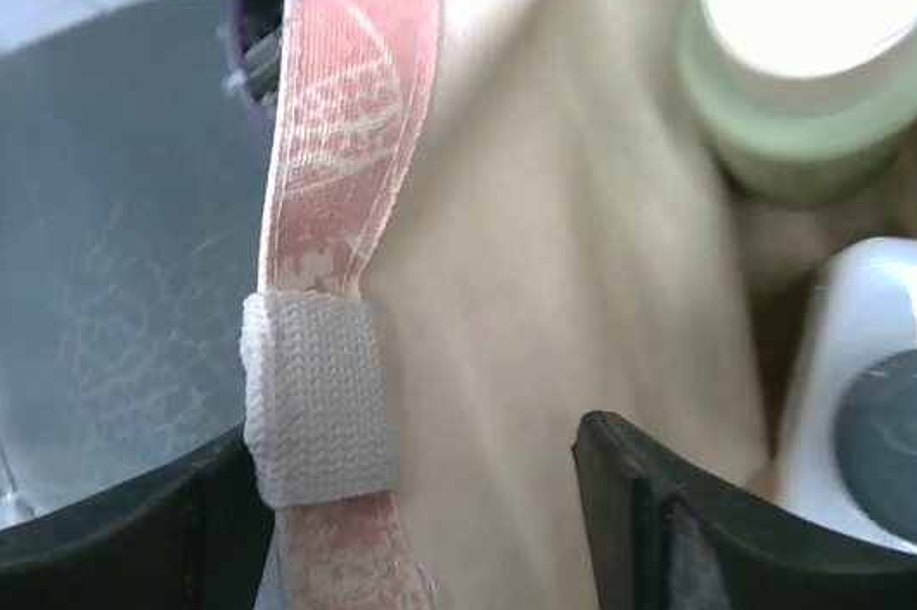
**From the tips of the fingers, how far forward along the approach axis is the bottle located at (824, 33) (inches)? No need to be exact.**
2 inches.

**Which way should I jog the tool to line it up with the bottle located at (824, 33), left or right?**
Right.

